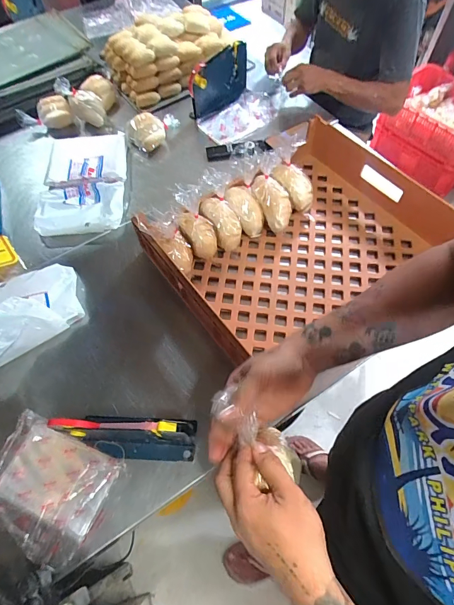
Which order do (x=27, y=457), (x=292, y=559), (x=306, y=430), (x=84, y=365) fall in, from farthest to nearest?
(x=306, y=430)
(x=84, y=365)
(x=27, y=457)
(x=292, y=559)

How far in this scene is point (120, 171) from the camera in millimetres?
912

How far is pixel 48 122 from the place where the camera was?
1016 millimetres

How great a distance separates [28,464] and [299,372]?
19.82 inches

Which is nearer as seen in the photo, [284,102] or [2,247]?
[2,247]

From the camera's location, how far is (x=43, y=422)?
64.0cm

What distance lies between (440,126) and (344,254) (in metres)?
1.196

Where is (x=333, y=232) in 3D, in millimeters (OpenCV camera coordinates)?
(252, -165, 828)

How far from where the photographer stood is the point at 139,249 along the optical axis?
849 millimetres

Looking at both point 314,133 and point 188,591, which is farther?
point 188,591

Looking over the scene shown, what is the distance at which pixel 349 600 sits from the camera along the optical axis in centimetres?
28.9

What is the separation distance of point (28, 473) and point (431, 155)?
1.889 metres

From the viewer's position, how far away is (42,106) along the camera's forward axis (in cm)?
100.5

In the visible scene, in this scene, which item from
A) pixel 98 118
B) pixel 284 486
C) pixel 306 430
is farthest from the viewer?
pixel 306 430

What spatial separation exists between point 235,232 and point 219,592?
1105 mm

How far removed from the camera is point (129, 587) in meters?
1.060

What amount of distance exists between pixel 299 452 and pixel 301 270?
71.3cm

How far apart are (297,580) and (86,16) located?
5.727ft

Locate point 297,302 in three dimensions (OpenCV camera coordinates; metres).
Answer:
(0.149, 0.001, 0.745)

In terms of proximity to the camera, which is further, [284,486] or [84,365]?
[84,365]

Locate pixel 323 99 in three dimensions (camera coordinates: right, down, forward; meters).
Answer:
(0.290, -0.609, 1.050)

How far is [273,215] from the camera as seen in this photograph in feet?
2.550

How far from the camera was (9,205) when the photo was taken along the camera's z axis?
89.8cm
